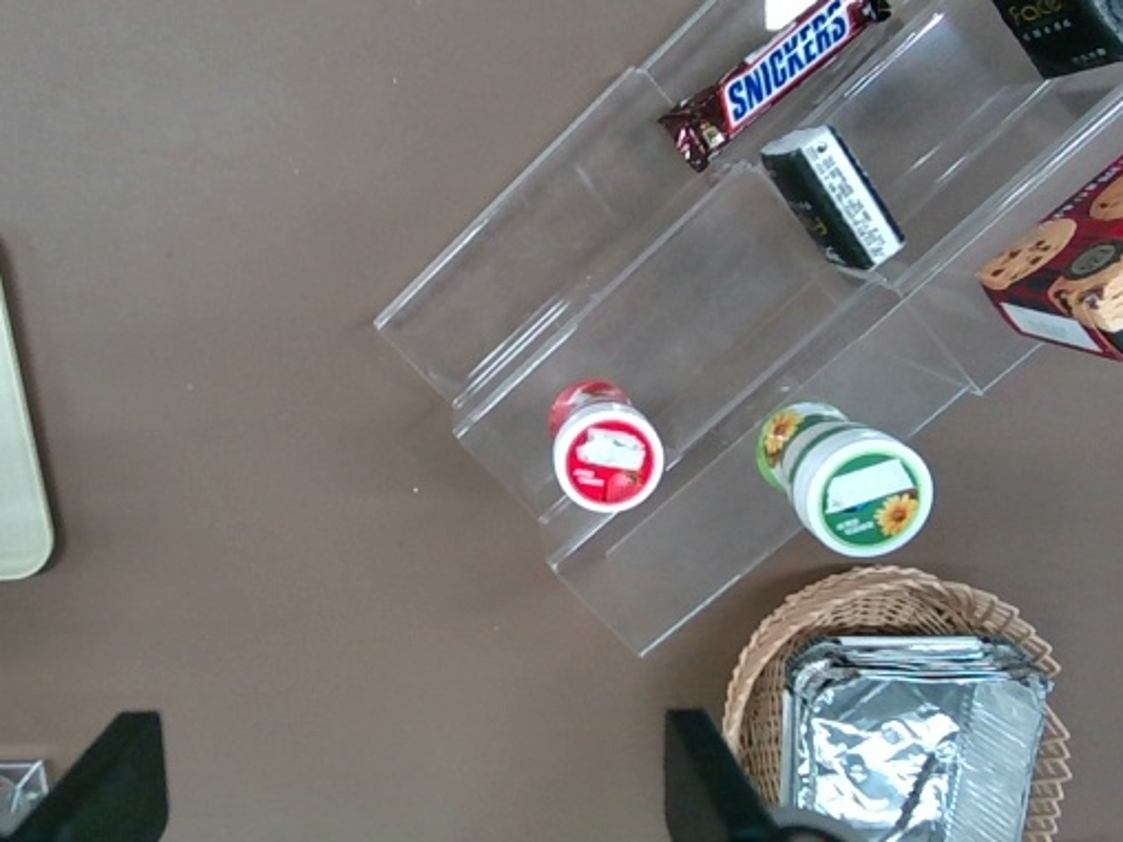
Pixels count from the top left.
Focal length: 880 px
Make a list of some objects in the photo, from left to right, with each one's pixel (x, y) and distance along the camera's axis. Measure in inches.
white tub with red label: [609, 456], 15.1 in
small black box: [821, 180], 16.2 in
white tub with green lid: [856, 489], 14.1 in

